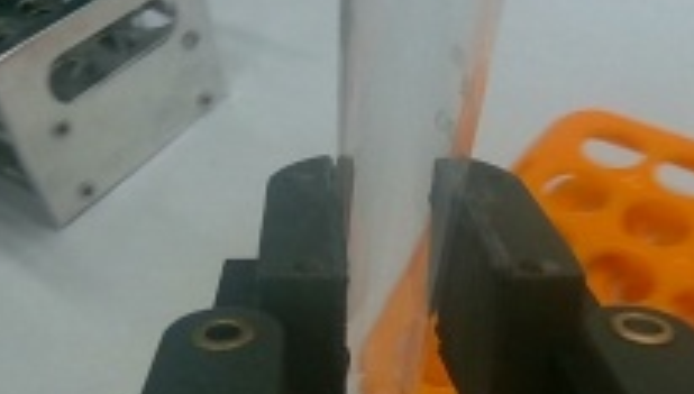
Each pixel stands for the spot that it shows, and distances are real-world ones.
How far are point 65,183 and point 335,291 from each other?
9.08 inches

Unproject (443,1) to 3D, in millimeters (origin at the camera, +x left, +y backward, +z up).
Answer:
(-9, -66, 17)

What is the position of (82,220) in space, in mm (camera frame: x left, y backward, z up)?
(105, -290, -10)

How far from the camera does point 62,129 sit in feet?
0.893

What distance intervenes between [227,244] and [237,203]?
2.2 cm

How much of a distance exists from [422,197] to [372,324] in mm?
20

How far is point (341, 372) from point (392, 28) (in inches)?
1.45

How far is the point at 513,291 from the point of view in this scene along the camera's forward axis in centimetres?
7.6

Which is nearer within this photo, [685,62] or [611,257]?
[611,257]

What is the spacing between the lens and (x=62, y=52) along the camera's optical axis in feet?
0.887

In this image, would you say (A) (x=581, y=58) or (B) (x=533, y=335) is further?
(A) (x=581, y=58)

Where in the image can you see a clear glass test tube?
[419, 143]

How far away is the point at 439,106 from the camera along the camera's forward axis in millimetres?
73

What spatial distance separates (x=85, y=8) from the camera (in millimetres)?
264

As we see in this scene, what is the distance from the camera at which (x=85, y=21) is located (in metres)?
0.266

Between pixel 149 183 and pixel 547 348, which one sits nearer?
pixel 547 348

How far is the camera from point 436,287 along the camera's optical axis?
0.091m

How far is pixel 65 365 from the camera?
238 mm
